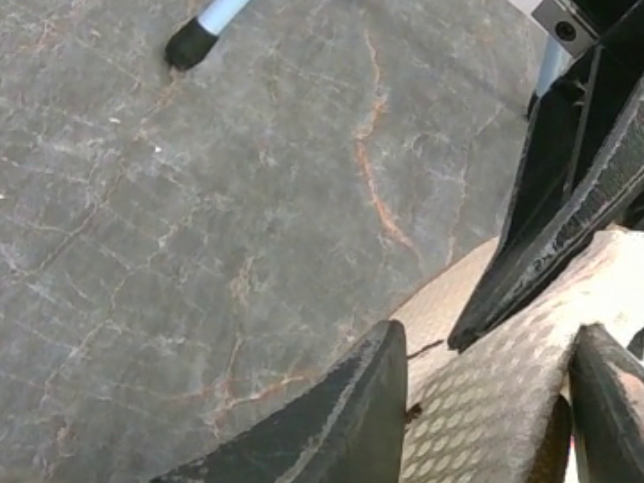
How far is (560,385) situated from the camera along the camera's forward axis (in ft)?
0.425

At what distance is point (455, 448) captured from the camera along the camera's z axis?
137 mm

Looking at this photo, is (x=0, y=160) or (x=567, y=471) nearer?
(x=567, y=471)

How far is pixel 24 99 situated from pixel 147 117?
5.6 cm

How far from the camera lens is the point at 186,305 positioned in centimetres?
37.5

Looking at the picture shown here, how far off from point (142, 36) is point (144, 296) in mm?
162

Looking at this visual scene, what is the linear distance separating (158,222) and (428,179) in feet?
0.602

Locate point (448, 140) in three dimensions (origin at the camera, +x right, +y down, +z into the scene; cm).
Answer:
(8.9, -7.0, 53.4)

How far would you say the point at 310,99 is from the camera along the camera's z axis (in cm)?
49.0

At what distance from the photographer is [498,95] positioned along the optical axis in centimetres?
59.9

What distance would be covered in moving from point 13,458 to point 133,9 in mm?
257

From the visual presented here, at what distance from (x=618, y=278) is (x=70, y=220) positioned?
0.936ft

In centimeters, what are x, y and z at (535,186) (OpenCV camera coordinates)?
(5.1, -1.3, 17.9)

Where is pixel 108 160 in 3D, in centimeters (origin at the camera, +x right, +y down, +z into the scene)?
(-9.8, -3.9, 40.1)

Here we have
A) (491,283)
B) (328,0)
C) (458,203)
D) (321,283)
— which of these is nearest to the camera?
(491,283)

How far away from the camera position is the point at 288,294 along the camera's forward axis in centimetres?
40.3

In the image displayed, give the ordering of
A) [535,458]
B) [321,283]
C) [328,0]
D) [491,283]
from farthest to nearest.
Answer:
[328,0] > [321,283] > [491,283] > [535,458]

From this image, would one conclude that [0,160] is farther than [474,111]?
No

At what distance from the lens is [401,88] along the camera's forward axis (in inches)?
21.29

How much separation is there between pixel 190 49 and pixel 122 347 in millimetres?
175

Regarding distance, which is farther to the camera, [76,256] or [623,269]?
[76,256]

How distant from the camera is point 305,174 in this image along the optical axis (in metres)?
0.453

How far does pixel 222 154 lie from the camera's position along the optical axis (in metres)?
0.433
